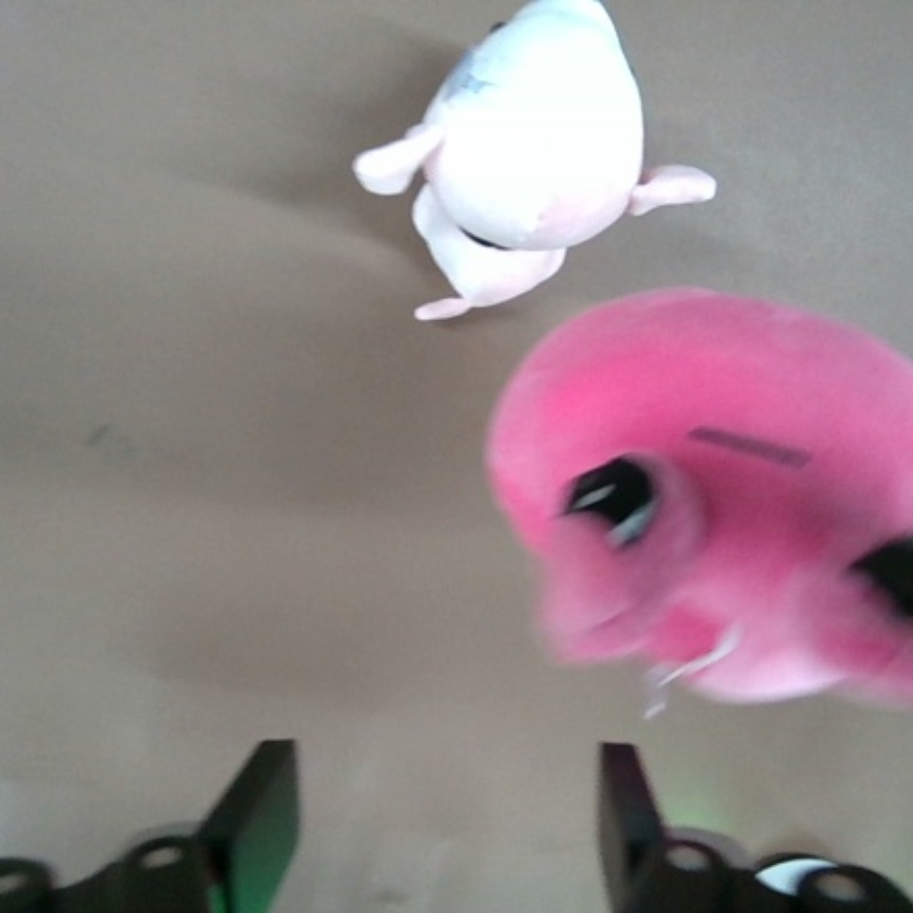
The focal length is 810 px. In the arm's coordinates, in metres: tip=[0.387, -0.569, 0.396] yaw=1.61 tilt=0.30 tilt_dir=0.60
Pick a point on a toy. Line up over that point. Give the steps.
Toy: pixel (523, 146)
Going straight down, the gripper lands at: (381, 403)
Gap right in the image ≈ 0.063 m
Gap up in the image ≈ 0.144 m
Image right, in the arm's axes = (cos(yaw), sin(yaw)) = (cos(1.61), sin(1.61)) = (-0.039, 0.999)
Image up, in the arm's axes = (-sin(yaw), cos(yaw)) = (-0.999, -0.039)
Move = gap right × image right + gap up × image up = 0.063 × (-0.039, 0.999) + 0.144 × (-0.999, -0.039) = (-0.146, 0.057) m
Target = tip + move = (0.387, -0.569) + (-0.146, 0.057) = (0.241, -0.512) m
Distance to move = √((-0.146)² + 0.057²) = 0.157 m
Lined up already (within 0.02 m)? 0.157 ≥ 0.02, so no
